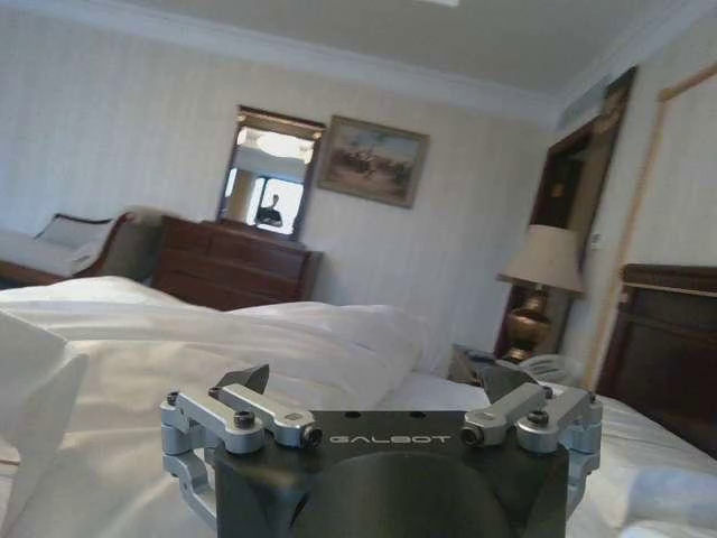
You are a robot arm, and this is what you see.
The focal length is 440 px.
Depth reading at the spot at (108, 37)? 12.1 ft.
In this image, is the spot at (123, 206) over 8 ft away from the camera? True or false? True.
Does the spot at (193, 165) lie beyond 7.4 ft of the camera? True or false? True.
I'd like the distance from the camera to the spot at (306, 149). 11.7 ft.
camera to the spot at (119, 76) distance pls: 12.1 ft.
